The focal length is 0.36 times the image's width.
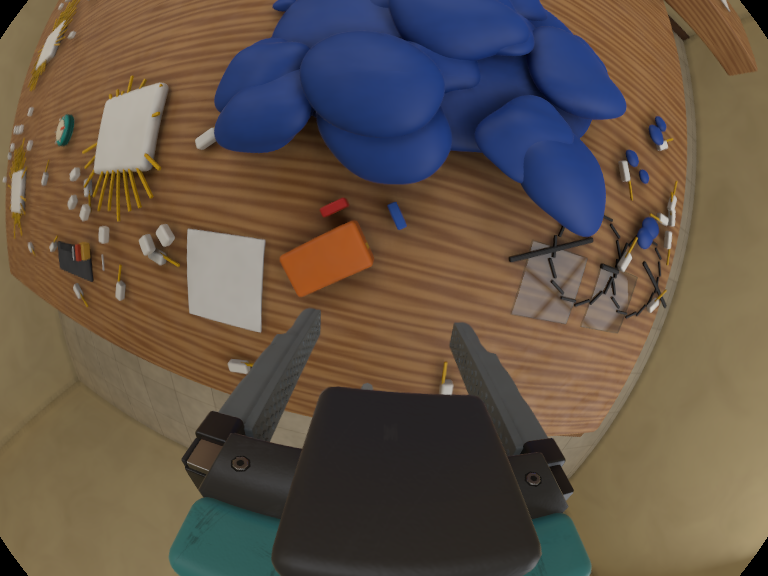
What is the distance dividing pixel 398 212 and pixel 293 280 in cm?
12.8

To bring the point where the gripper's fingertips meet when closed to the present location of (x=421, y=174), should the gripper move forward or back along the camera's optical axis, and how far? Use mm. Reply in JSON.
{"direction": "forward", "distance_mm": 50}

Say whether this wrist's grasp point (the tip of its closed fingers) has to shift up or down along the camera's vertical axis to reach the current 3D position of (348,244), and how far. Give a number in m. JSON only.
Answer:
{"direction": "up", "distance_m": 0.067}

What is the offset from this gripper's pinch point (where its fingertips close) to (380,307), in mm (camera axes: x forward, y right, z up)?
(150, -6, 2)

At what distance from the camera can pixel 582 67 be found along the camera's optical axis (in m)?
0.156

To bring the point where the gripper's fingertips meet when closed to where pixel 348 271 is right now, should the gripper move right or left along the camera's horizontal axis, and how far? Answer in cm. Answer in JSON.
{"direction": "left", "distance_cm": 3.7}

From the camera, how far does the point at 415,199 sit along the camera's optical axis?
0.281m

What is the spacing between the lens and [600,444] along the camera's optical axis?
1.355 m

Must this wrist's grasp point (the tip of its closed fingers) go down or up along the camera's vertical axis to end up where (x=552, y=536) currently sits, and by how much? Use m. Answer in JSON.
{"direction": "down", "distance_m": 0.025}

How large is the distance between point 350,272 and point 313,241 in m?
0.049

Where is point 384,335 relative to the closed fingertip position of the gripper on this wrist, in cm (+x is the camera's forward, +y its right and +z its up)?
(16.1, -0.1, -3.2)

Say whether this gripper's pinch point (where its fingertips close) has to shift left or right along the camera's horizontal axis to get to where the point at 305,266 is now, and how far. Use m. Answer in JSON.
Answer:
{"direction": "left", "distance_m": 0.082}

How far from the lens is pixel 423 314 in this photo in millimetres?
318

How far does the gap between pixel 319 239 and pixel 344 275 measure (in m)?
0.044

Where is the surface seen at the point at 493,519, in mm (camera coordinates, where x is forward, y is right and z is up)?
(23, 13, -28)

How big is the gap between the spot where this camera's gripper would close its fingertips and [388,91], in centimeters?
17.0

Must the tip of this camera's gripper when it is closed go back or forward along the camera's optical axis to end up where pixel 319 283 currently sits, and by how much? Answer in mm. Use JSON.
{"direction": "forward", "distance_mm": 112}

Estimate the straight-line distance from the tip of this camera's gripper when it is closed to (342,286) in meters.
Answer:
0.154

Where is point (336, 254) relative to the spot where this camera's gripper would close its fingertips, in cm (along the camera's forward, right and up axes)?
(10.2, -4.9, 5.8)

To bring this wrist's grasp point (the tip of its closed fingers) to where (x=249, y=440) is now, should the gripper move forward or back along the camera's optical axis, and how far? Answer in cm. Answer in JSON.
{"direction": "back", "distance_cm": 11.3}
